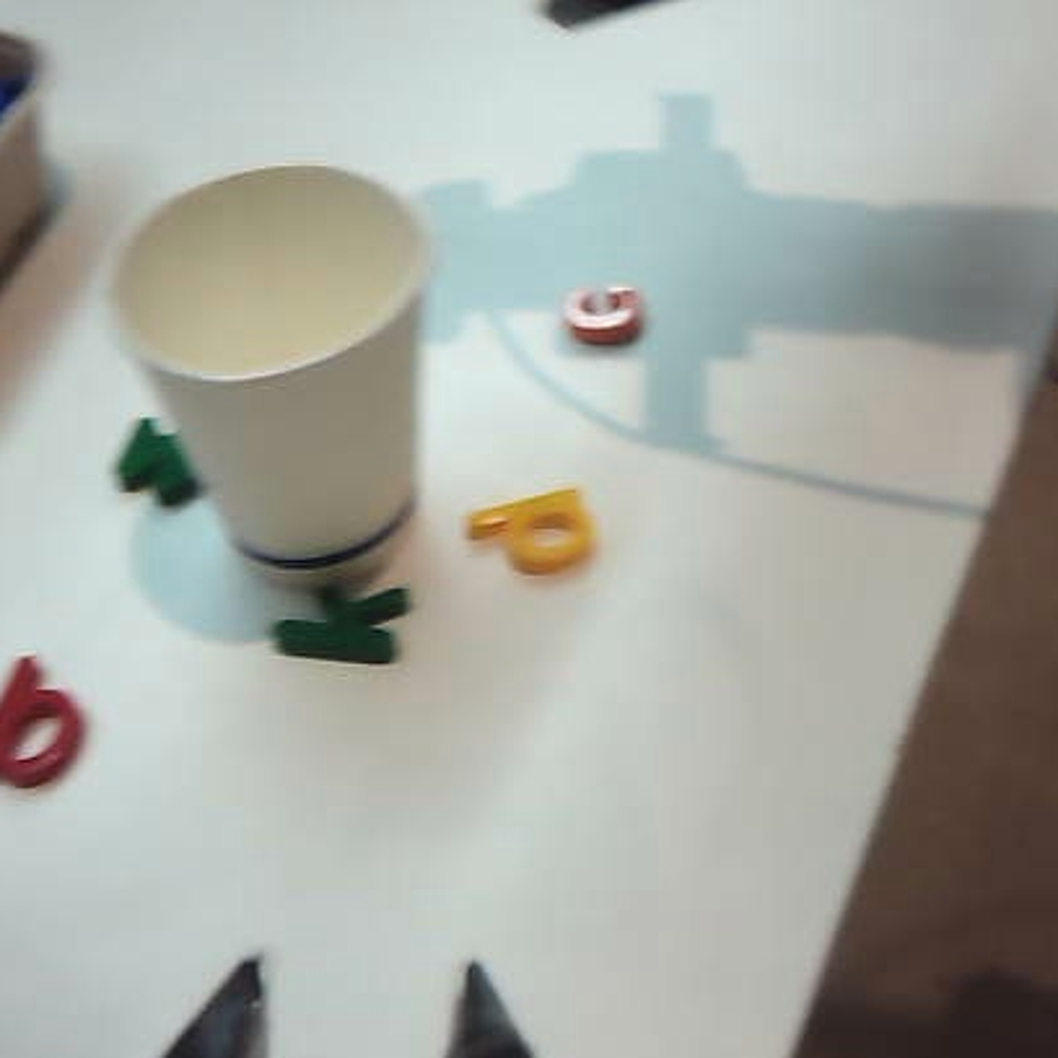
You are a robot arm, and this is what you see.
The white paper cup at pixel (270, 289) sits 0.297 m from the camera.
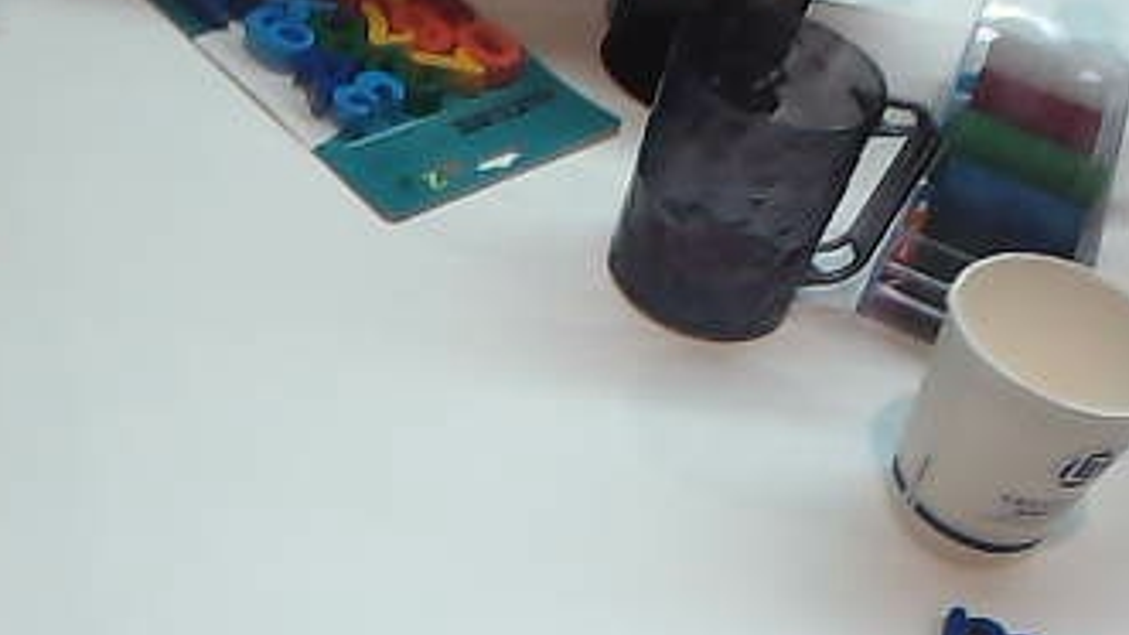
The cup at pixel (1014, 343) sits 0.506 m from the camera.
